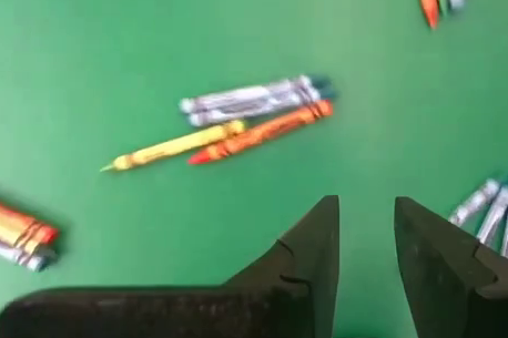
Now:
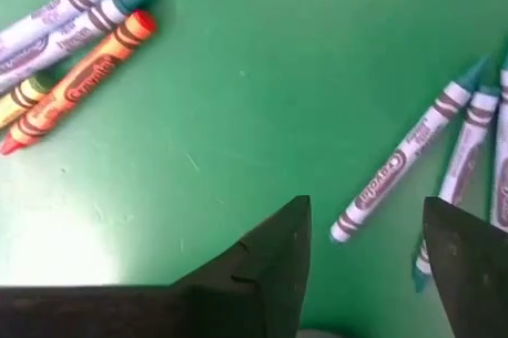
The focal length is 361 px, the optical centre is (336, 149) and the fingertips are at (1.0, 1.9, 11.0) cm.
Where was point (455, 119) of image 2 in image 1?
[487, 202]
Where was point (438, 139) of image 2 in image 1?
[475, 212]
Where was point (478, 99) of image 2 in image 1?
[501, 193]
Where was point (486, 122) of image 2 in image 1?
[503, 208]
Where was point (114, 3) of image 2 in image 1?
[315, 92]
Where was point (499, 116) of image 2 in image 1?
out of view
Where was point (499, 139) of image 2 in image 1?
out of view
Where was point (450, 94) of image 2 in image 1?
[487, 186]
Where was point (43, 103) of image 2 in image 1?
[241, 137]
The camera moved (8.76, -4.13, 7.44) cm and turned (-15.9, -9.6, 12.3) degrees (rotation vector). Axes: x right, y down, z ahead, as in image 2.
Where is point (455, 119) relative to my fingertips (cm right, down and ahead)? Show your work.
In image 1: (487, 202)
Lens distortion: small
With the camera's turn undone = (487, 202) rotated by (15.9, 9.6, -12.3) degrees = (564, 58)
Disparity in x = 564 - 455 = 109 px
Pixels from centre = 564 - 336 = 228 px
Depth = (focal length * move right - pixels from centre * move ahead) / disparity = (361 * 8.76 - 228 * 7.44) / 109 = (3162.36 - 1696.32) / 109 = 1466.04 / 109 = 13.4 cm
Right of the camera = (x - centre x) * depth / focal length = (455 - 336) * 13.4 / 361 = 4.4 cm
Down from the camera = (y - centre y) * depth / focal length = (119 - 149) * 13.4 / 361 = -1.1 cm
From the fingertips = (right, down, depth) - fingertips = (4.4, -1.1, 13.4) - (1.0, 1.9, 11.0) = (3.4, -3.0, 2.4) cm
Between the fingers? no
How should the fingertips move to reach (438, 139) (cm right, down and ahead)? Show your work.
In image 1: (475, 212)
Lens distortion: small
With the camera's turn undone = (475, 212) rotated by (15.9, 9.6, -12.3) degrees = (550, 72)
Disparity in x = 550 - 438 = 112 px
Pixels from centre = 550 - 336 = 214 px
Depth = (focal length * move right - pixels from centre * move ahead) / disparity = (361 * 8.76 - 214 * 7.44) / 112 = (3162.36 - 1592.16) / 112 = 1570.2 / 112 = 14.0 cm
Right of the camera = (x - centre x) * depth / focal length = (438 - 336) * 14.0 / 361 = 4.0 cm
Down from the camera = (y - centre y) * depth / focal length = (139 - 149) * 14.0 / 361 = -0.4 cm
From the fingertips = (right, down, depth) - fingertips = (4.0, -0.4, 14.0) - (1.0, 1.9, 11.0) = (3.0, -2.3, 3.0) cm
Between the fingers? no
